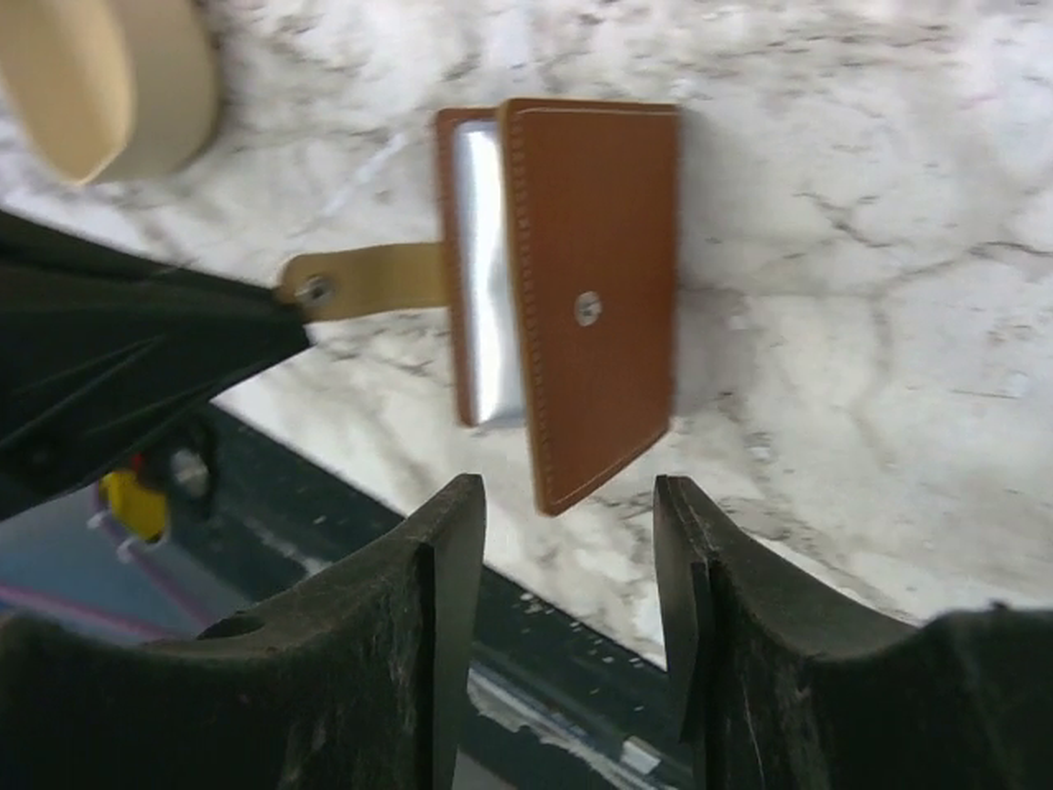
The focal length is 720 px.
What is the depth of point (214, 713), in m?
0.05
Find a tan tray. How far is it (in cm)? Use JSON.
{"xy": [102, 65], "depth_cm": 34.3}
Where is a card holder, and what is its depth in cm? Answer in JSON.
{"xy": [548, 270], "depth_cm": 18.2}
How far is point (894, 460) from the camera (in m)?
0.22
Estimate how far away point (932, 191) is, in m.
0.19
